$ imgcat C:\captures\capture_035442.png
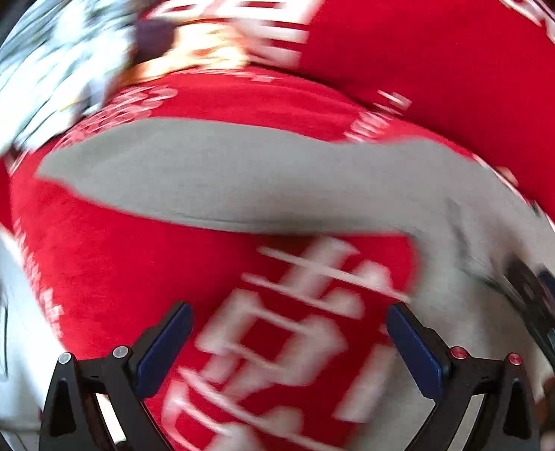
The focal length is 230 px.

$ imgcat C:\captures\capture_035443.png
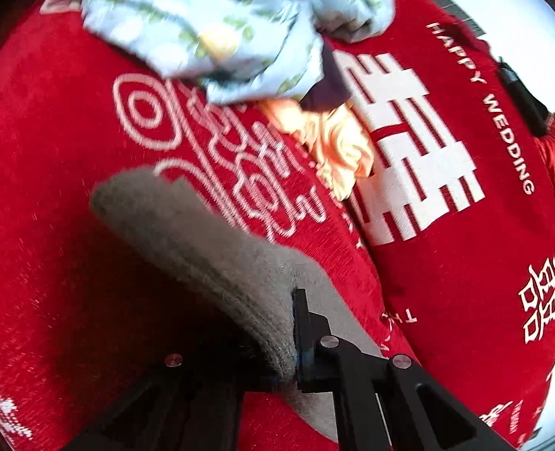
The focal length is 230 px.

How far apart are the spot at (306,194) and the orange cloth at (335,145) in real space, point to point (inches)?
roughly 6.0 inches
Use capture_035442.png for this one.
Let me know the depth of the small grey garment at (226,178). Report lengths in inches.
roughly 7.3 inches
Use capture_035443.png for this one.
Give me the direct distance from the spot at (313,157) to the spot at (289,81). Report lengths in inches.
roughly 7.1 inches
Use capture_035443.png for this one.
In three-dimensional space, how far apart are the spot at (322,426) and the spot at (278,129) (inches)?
roughly 12.0 inches
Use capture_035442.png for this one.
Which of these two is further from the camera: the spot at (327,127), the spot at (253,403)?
the spot at (327,127)
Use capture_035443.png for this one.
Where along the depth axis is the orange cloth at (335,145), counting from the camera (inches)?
roughly 13.1 inches
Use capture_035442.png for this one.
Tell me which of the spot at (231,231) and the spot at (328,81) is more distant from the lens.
the spot at (328,81)
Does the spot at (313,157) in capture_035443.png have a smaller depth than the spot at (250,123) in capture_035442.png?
no
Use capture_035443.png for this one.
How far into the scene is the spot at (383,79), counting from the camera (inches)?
roughly 13.5 inches
